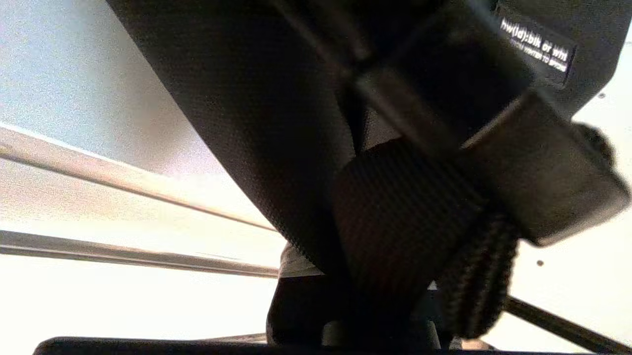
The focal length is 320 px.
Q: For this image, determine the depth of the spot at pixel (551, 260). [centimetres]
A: The camera sees the spot at pixel (551, 260) at a depth of 52.5 centimeters.
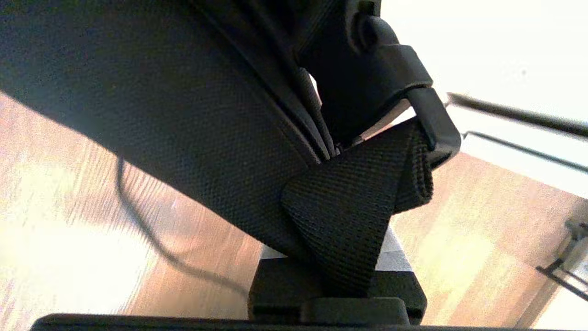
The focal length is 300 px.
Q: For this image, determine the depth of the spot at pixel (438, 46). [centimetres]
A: The camera sees the spot at pixel (438, 46) at a depth of 60.3 centimeters.
